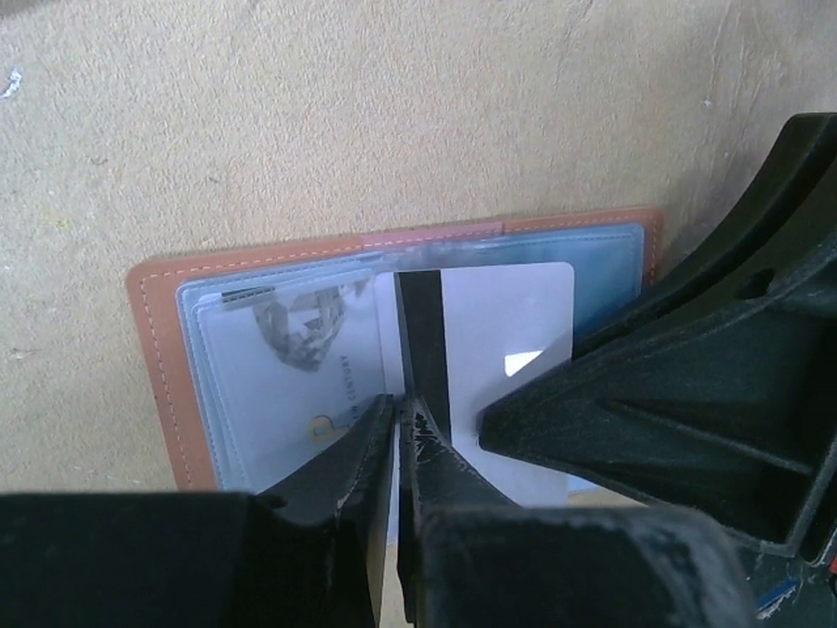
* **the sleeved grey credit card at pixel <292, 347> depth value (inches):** 5.4
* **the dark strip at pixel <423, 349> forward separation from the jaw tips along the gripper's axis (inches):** 0.4
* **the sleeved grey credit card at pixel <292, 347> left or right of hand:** left
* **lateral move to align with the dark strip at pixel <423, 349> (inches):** right: 0.3
